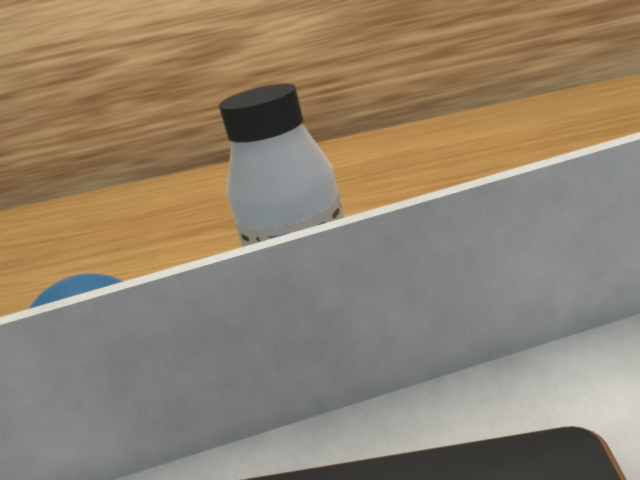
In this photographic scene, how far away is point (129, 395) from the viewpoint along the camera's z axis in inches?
8.91

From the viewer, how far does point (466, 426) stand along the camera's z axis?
0.223m

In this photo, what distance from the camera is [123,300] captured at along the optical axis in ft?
0.696

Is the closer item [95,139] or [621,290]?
[621,290]

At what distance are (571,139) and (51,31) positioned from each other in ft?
1.372

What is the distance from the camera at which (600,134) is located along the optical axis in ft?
1.436

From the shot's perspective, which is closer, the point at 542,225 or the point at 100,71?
the point at 542,225

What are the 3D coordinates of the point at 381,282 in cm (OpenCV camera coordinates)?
(2.1, 1.5, 22.8)

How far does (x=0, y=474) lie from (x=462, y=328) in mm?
171

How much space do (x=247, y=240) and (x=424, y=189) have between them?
0.191m

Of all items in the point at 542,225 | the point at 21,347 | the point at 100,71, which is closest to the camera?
the point at 21,347

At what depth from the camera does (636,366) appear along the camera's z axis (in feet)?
0.758

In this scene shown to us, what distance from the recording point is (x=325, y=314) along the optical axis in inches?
9.01

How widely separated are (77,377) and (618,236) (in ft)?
0.647

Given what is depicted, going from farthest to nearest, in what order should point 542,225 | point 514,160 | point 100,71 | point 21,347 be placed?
point 100,71 → point 514,160 → point 542,225 → point 21,347

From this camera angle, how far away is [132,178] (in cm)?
60.0

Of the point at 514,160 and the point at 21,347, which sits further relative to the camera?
the point at 514,160

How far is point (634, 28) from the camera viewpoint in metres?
0.542

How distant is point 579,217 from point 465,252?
0.043m

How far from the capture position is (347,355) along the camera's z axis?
0.237 m

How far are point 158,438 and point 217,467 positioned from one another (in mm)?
24

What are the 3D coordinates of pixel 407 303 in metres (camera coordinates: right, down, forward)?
(0.031, 0.023, 0.234)

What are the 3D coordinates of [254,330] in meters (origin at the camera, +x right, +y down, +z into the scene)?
(-0.023, 0.031, 0.226)
